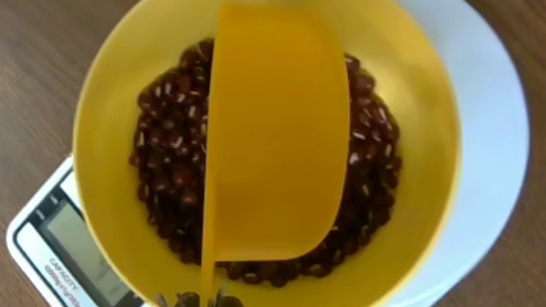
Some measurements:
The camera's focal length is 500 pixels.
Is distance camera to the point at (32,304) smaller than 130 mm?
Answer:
nope
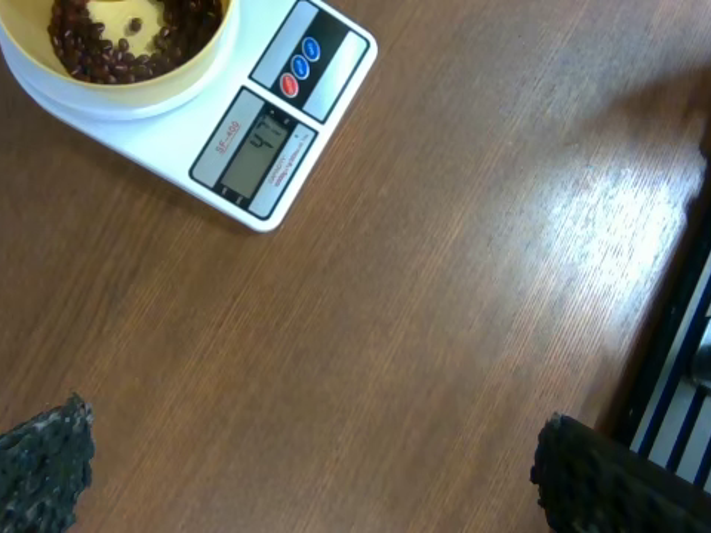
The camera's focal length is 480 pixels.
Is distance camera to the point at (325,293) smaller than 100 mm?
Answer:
nope
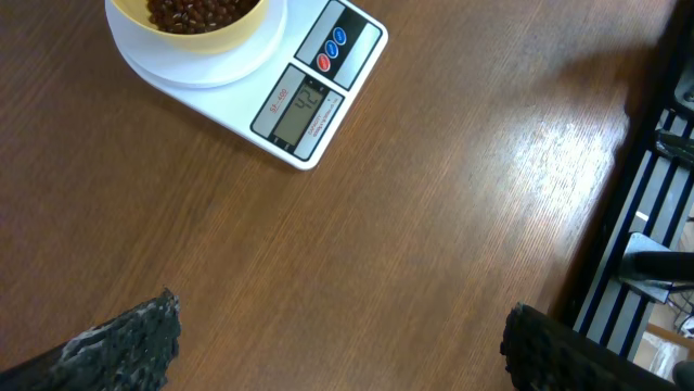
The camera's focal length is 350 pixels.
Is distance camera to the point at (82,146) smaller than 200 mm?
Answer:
nope
